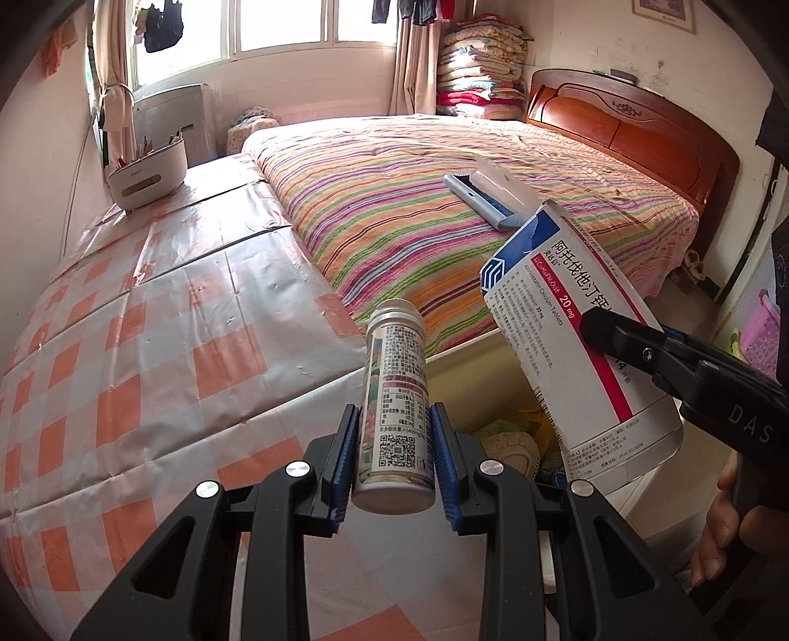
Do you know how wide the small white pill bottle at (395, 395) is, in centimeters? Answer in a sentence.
The breadth of the small white pill bottle at (395, 395) is about 2.5 cm.
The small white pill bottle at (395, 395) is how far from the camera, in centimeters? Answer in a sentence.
The z-distance from the camera to the small white pill bottle at (395, 395) is 11.2 cm.
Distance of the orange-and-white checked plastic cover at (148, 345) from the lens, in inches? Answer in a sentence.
Relative to the camera, the orange-and-white checked plastic cover at (148, 345) sits at a depth of 8.2 in.
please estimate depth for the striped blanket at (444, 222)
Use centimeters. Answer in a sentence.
The distance between the lens and the striped blanket at (444, 222) is 34.6 cm.
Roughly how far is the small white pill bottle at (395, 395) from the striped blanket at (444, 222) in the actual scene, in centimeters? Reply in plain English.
Straight-line distance, the small white pill bottle at (395, 395) to the striped blanket at (444, 222): 28.8 cm.
